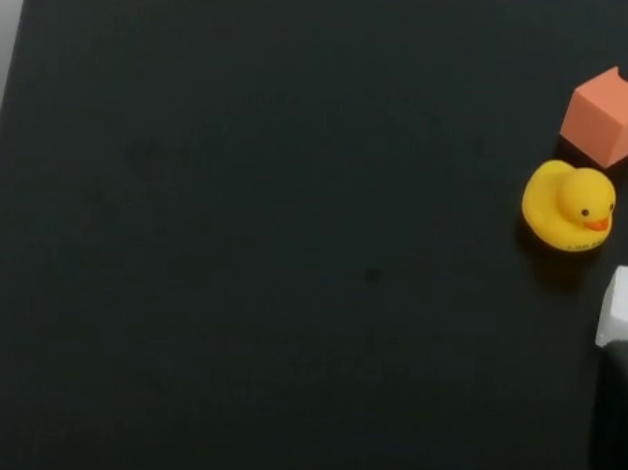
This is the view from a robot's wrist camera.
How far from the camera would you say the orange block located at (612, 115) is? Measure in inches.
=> Estimated at 19.9 in.
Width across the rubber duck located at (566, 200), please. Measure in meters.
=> My estimate is 0.051 m.
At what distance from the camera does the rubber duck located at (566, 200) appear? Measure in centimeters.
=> 46.2 cm or so.
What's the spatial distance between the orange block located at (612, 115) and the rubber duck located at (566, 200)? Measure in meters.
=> Straight line: 0.077 m.
